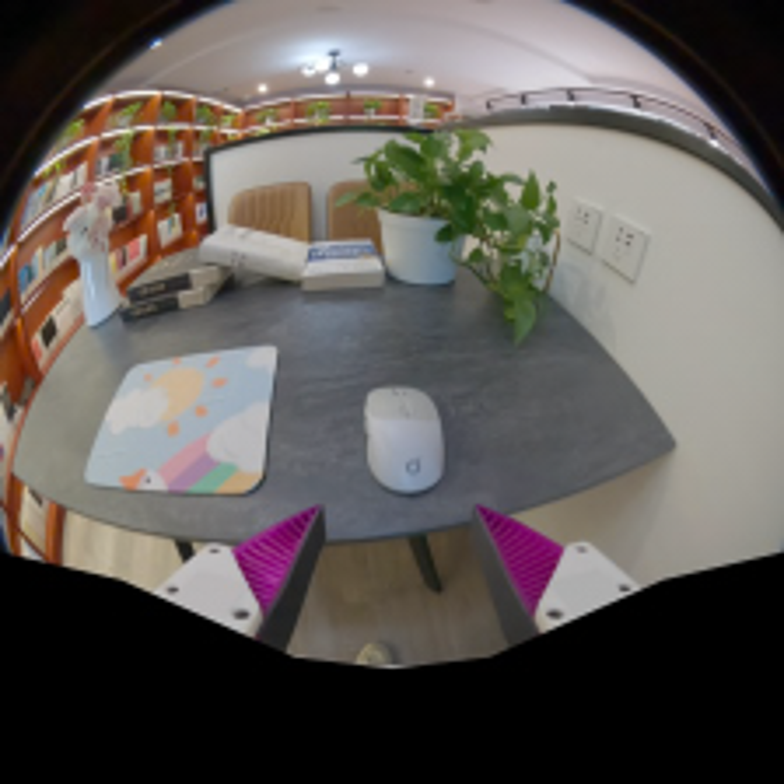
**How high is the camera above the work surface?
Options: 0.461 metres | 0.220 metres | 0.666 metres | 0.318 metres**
0.220 metres

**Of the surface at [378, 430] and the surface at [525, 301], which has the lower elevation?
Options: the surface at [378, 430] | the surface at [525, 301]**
the surface at [378, 430]

